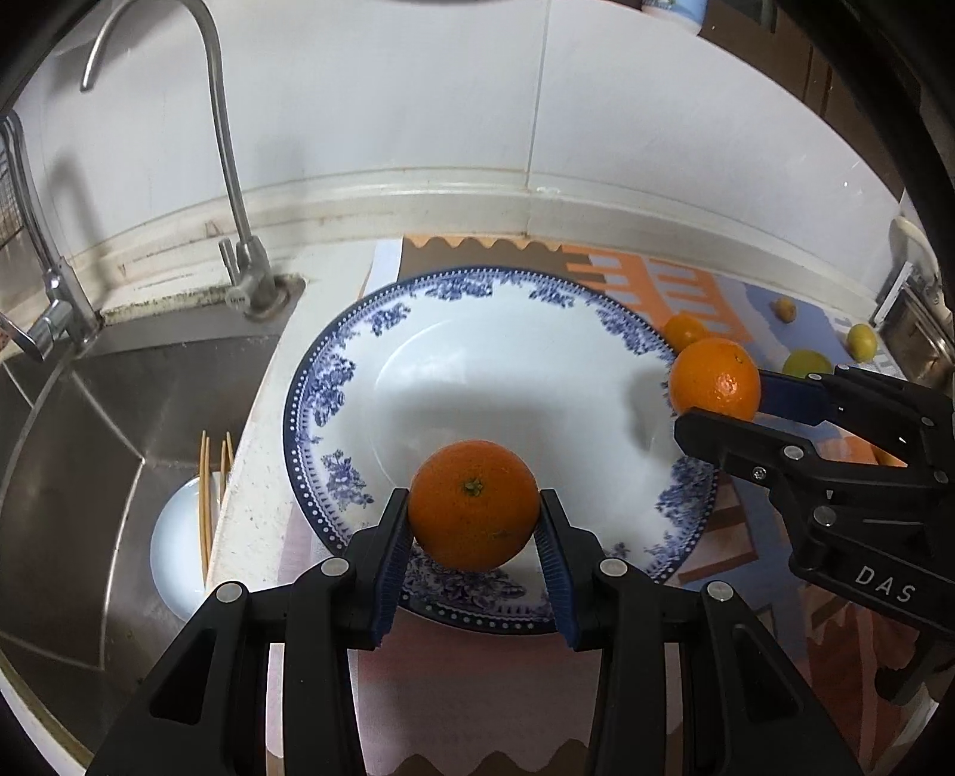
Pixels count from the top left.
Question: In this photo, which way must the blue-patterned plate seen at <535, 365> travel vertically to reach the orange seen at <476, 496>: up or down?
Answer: down

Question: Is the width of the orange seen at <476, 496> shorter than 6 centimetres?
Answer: yep

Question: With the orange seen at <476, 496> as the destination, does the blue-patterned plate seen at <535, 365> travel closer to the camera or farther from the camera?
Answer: closer

